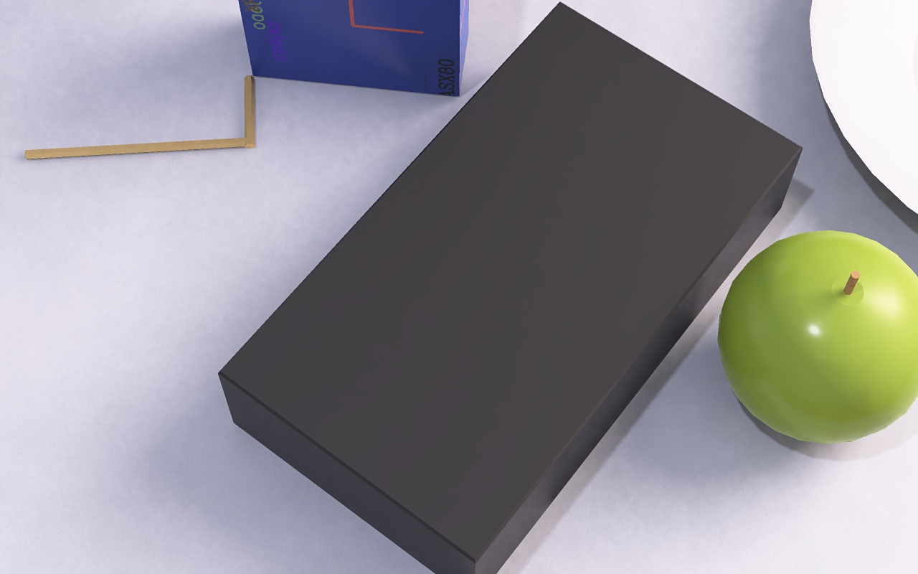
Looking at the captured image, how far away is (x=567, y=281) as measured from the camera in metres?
0.477

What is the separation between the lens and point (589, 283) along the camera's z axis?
47.7 cm

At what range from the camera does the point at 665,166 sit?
19.53 inches

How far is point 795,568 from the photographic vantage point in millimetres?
476

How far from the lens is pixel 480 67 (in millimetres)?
562

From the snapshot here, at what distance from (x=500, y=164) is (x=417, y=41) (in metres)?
0.061

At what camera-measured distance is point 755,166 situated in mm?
496

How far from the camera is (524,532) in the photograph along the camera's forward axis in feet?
1.556

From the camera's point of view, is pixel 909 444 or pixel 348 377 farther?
pixel 909 444

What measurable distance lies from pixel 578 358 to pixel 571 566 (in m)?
0.065

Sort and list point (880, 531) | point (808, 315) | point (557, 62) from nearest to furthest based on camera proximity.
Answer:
1. point (808, 315)
2. point (880, 531)
3. point (557, 62)

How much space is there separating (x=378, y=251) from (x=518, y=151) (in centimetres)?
5.7

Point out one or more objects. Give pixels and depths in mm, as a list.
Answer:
- hex key (165, 146): 542 mm

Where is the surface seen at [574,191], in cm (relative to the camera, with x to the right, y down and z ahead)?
(3.6, -3.0, 49.2)

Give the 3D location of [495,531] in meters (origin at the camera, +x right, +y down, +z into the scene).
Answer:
(0.010, 0.068, 0.440)

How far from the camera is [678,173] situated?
49.5cm

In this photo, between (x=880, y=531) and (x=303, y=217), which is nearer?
(x=880, y=531)

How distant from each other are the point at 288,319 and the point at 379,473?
5.7cm
